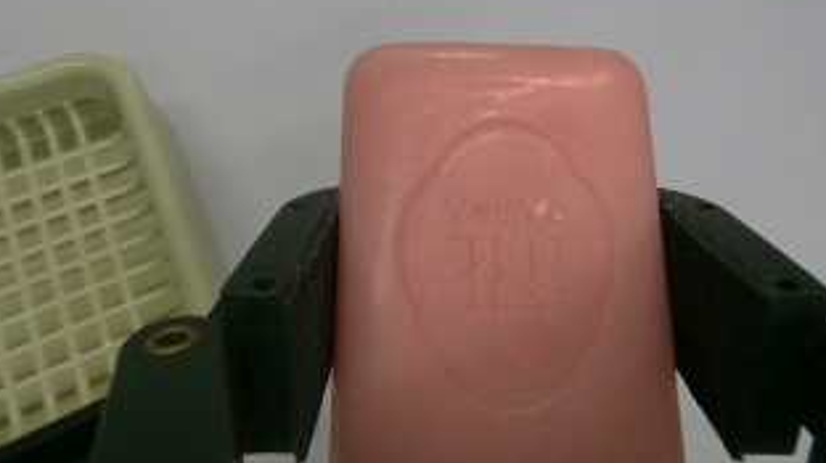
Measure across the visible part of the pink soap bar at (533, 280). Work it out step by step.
Actual size ≈ 4.8 cm
Edge pixels: (340, 280), (663, 280)
Apparent size = 663 - 340 = 323 px
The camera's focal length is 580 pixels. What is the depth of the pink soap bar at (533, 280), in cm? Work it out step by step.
Distance from the camera = focal length · actual size / apparent size = 580 · 4.8 / 323 = 8.6 cm
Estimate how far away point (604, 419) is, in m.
0.079
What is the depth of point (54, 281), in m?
0.170
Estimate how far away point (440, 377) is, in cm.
7.9
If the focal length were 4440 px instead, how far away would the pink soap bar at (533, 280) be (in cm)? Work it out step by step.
Distance from the camera = focal length · actual size / apparent size = 4440 · 4.8 / 323 = 66.0 cm
